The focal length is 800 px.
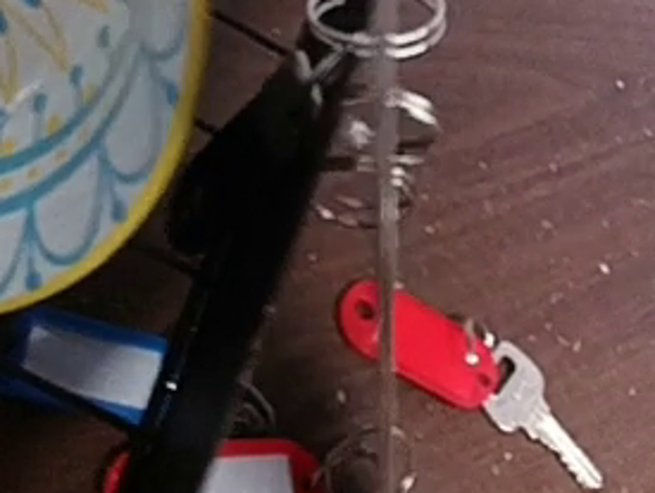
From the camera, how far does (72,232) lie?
0.125 meters

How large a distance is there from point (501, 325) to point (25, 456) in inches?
5.49

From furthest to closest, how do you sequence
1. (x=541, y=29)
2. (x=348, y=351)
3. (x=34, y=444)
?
(x=541, y=29) → (x=348, y=351) → (x=34, y=444)

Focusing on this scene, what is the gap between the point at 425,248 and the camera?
23.1 cm

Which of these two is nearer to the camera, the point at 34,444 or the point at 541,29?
the point at 34,444

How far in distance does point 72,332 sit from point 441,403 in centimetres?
9.8

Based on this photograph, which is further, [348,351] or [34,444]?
[348,351]

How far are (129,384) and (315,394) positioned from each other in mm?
48

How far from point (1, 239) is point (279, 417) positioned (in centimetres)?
8.0

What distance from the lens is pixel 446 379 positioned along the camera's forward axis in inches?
8.18

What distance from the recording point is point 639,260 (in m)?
0.281

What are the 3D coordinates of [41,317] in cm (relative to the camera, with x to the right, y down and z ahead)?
(-6.0, 1.5, 16.1)

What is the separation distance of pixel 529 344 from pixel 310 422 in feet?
0.266

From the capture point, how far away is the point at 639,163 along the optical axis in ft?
1.023

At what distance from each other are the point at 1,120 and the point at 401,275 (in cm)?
11.8

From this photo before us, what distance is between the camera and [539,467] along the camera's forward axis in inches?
8.41

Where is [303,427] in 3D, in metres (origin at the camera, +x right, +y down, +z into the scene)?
(-0.006, 0.043, 0.186)

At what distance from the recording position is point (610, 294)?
26.4 centimetres

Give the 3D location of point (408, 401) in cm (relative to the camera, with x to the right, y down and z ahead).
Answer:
(2.1, 4.0, 20.3)

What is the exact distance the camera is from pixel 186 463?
97mm

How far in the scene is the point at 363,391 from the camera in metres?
0.198

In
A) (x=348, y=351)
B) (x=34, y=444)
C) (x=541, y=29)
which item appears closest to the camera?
(x=34, y=444)
